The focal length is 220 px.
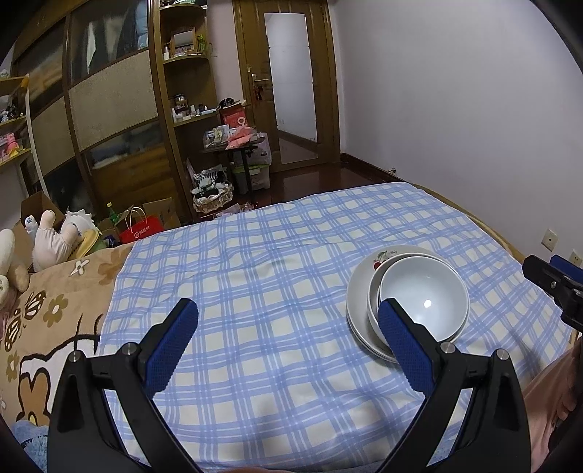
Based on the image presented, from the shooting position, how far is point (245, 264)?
404 mm

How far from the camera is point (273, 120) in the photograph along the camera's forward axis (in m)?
1.851

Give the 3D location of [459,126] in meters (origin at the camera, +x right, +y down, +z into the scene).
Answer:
(0.989, -0.638, 0.901)

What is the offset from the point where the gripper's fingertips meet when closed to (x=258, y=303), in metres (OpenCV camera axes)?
(-0.046, 0.069, 0.204)

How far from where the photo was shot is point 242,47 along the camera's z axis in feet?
4.531

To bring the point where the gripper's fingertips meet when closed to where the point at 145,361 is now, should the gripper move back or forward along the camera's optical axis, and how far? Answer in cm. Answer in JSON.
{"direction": "back", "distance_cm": 7.5}

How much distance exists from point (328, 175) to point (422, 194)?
1499 millimetres

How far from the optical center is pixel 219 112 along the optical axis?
149.5cm

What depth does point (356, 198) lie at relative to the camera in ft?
1.863

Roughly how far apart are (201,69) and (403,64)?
140.1cm

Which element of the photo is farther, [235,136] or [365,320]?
[235,136]

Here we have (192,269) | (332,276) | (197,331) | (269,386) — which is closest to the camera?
(269,386)

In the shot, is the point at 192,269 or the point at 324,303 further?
the point at 192,269

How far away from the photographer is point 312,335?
0.282m

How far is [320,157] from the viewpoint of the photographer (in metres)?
2.204

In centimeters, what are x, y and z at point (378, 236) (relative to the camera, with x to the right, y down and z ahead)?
(18.1, 0.0, 43.3)

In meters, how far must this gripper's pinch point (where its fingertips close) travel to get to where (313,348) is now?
0.176

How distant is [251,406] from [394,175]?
1814 mm

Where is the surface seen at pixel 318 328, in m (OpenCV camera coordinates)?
(0.041, 0.126, 0.289)

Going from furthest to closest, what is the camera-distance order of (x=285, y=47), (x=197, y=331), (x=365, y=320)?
1. (x=285, y=47)
2. (x=197, y=331)
3. (x=365, y=320)

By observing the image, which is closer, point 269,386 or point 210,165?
point 269,386

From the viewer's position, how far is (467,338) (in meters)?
0.218

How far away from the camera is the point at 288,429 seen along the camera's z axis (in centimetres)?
17.8

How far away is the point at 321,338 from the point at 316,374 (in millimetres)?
53

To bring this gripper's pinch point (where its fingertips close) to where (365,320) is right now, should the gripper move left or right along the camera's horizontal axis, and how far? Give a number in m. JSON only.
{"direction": "right", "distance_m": 0.097}

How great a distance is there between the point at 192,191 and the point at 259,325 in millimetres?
1308

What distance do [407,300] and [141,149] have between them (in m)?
1.607
